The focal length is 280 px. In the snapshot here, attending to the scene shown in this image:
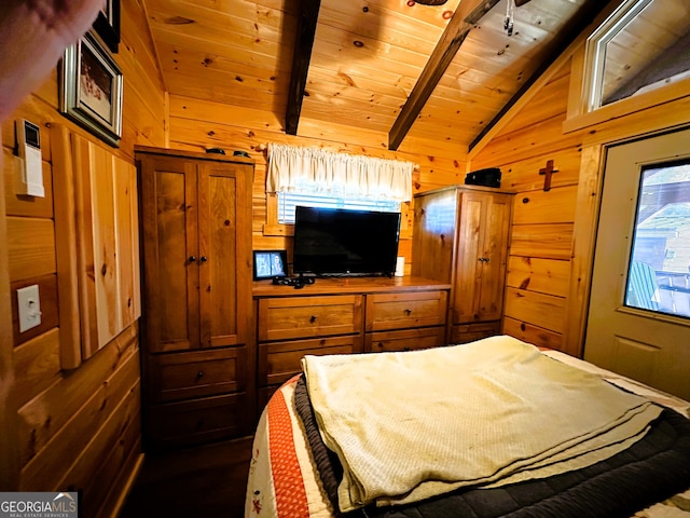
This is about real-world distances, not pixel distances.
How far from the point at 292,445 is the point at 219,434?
1321 millimetres

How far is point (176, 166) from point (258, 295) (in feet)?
2.89

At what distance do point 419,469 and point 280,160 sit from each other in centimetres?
229

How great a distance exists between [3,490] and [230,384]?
1158mm

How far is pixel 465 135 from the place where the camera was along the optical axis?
9.44ft

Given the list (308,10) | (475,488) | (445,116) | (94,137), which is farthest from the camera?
(445,116)

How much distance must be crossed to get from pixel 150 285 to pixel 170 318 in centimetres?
22

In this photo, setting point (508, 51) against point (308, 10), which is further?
point (508, 51)

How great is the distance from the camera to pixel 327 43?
1.93 meters

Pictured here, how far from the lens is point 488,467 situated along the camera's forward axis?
70cm

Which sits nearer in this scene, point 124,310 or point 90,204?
point 90,204

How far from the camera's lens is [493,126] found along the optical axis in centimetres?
272

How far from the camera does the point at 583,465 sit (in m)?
0.74

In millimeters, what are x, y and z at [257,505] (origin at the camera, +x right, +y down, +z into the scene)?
(-230, 645, 738)

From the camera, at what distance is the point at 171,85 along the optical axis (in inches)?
81.9

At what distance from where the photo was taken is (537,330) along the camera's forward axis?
7.52ft

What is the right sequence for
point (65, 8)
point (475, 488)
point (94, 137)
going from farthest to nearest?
point (94, 137), point (475, 488), point (65, 8)

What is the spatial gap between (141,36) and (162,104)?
0.50 metres

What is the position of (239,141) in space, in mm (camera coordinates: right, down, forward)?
(-869, -967, 2330)

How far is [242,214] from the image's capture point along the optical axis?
1.72m

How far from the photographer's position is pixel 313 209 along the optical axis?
2326mm

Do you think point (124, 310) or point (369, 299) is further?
point (369, 299)

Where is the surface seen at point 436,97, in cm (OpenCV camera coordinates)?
(78, -138, 241)
